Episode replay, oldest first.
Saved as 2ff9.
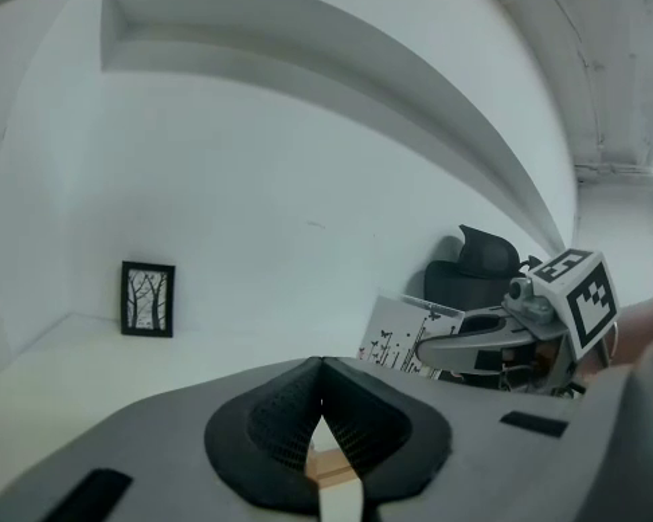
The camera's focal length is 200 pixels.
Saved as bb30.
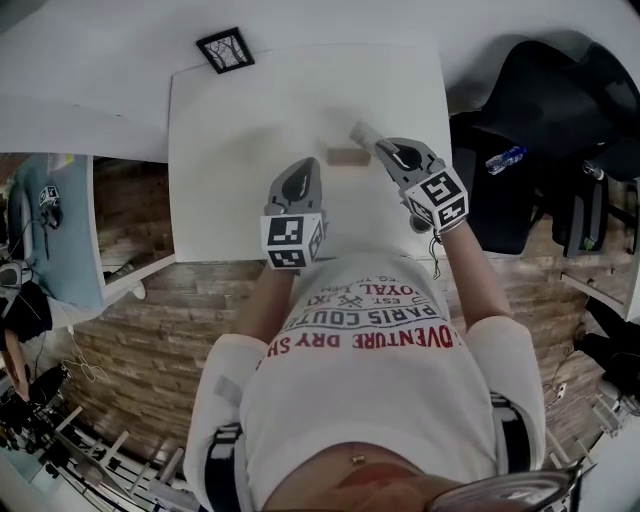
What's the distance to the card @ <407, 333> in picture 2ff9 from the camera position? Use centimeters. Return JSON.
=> {"answer_cm": 18.3}
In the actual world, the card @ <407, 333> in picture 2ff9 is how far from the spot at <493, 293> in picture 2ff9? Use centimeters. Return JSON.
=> {"answer_cm": 74.7}
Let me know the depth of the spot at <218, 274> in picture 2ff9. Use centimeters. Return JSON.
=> {"answer_cm": 40.4}
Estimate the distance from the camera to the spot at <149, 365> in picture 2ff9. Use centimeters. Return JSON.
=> {"answer_cm": 35.1}
